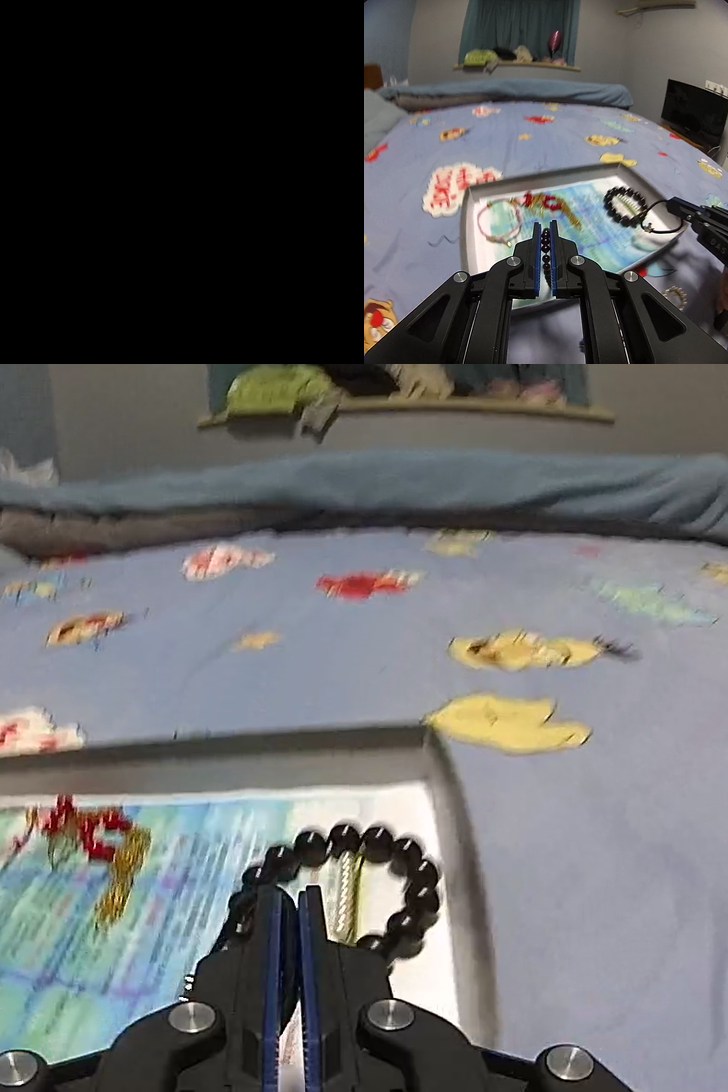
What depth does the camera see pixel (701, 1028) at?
Maybe 147 mm.
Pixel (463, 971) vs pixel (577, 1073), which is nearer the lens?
Going with pixel (577, 1073).
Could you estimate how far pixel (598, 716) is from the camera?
Somewhere near 347 mm.
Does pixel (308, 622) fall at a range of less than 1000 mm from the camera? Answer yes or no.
Yes
